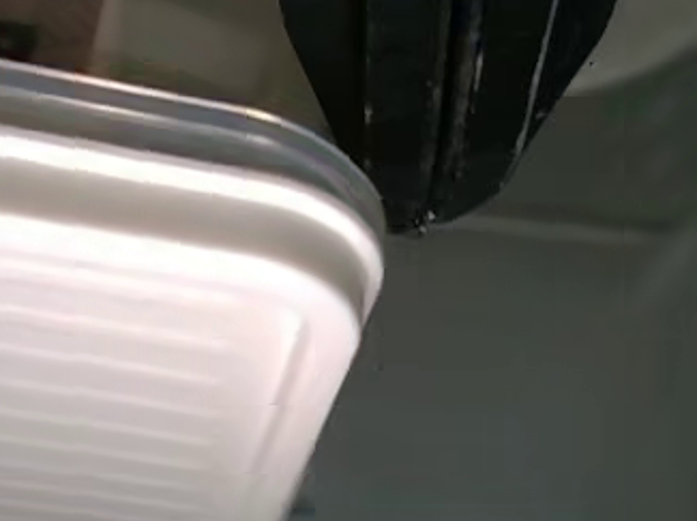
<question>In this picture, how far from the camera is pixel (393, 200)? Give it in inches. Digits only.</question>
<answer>3.9</answer>
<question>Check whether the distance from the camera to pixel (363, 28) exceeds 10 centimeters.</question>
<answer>no</answer>
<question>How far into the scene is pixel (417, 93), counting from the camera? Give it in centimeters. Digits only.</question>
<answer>8.2</answer>
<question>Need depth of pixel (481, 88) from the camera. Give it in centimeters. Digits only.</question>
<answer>8.1</answer>
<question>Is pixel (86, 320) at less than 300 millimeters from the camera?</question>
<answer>yes</answer>
